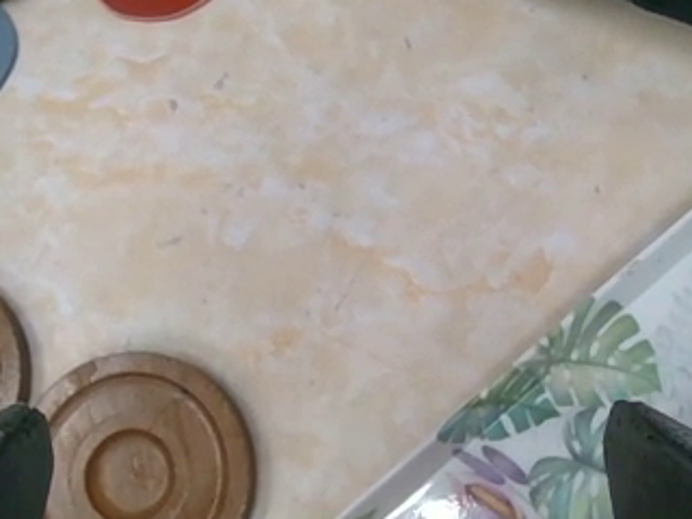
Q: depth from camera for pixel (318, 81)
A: approx. 446mm
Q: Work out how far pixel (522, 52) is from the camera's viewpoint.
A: approx. 433mm
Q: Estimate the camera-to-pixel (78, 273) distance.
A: approx. 439mm
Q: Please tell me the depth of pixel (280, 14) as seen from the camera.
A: approx. 459mm
